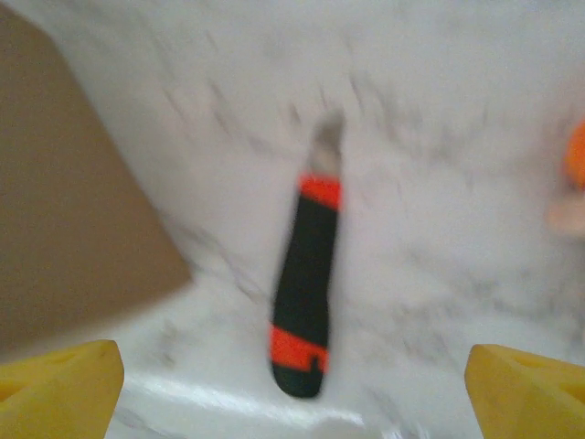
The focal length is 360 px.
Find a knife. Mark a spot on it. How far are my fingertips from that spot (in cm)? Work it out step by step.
Where the fingertips would meet: pixel (294, 361), depth: about 9.3 cm
Knife: pixel (306, 284), depth: about 23.2 cm
Forward = object depth - fingertip depth = 23.2 - 9.3 = 13.9 cm
Right of the fingertips: about 0.9 cm
Down from the fingertips: about 0.4 cm
Total distance = sqrt(forward^2 + right^2 + down^2) = sqrt(13.9^2 + 0.9^2 + 0.4^2) = 13.9 cm
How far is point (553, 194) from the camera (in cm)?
23.5
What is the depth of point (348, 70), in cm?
25.3
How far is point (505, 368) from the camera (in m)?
0.080
